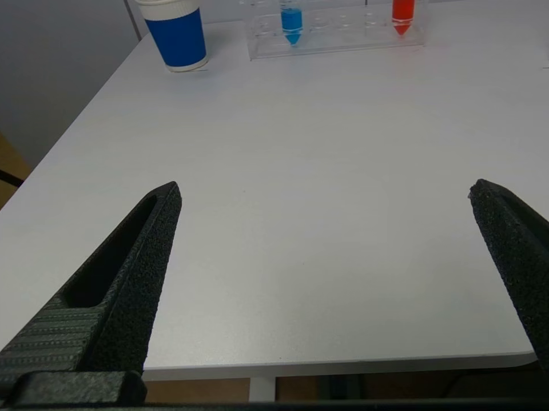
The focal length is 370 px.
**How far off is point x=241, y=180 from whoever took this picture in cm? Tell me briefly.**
The estimated depth of point x=241, y=180 from the camera is 33.3 cm.

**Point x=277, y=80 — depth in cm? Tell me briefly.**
Measured from the camera, point x=277, y=80 is 46.0 cm away.

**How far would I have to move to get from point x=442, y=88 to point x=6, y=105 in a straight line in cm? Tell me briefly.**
The Euclidean distance from point x=442, y=88 to point x=6, y=105 measures 96.3 cm.

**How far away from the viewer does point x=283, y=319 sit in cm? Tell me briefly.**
Point x=283, y=319 appears at a camera distance of 23.0 cm.

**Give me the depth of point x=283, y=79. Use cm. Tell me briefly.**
Point x=283, y=79 appears at a camera distance of 46.3 cm.

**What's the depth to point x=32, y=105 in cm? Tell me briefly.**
Measured from the camera, point x=32, y=105 is 89.7 cm away.

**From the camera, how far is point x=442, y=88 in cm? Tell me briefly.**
The estimated depth of point x=442, y=88 from the camera is 40.0 cm.

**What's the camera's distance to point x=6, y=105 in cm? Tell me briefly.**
The estimated depth of point x=6, y=105 from the camera is 90.2 cm.

